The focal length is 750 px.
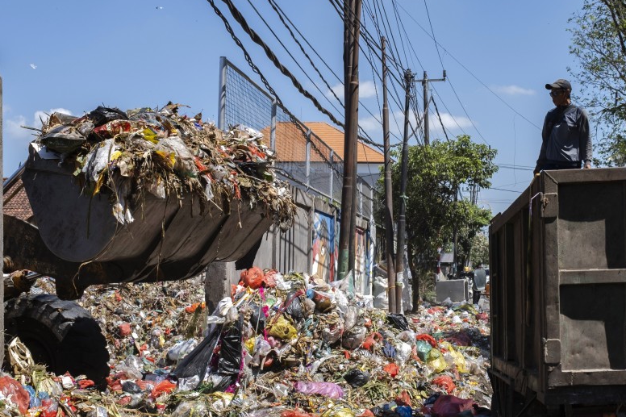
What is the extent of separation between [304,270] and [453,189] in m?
12.2

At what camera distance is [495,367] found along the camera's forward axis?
6.27m

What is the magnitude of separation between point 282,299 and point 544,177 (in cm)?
631

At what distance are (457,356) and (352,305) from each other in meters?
1.72

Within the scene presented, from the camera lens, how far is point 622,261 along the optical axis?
4176 mm

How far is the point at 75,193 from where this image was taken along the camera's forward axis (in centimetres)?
482

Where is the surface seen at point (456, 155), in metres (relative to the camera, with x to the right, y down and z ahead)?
(4.92, -1.83, 25.89)

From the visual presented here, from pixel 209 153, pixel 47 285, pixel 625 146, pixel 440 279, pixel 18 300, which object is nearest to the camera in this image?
pixel 209 153

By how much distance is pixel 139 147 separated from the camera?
487 cm

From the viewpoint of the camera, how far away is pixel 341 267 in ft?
45.6

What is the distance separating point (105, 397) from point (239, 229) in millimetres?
1761

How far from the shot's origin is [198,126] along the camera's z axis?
592cm

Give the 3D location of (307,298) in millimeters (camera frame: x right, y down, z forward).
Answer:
(-70, 1203, 9927)

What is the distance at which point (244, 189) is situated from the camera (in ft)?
19.6

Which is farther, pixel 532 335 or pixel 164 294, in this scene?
pixel 164 294

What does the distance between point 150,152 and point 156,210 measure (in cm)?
44

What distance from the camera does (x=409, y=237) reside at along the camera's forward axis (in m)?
25.7

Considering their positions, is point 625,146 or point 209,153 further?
point 625,146

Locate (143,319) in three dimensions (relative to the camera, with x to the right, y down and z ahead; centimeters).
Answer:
(-250, 163, 1092)

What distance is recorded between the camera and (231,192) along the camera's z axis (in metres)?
5.66

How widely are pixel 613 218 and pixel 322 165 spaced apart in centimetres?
1356

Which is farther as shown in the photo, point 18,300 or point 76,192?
point 18,300

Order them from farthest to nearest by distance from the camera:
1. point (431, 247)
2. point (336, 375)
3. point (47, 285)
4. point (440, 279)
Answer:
point (440, 279) → point (431, 247) → point (47, 285) → point (336, 375)
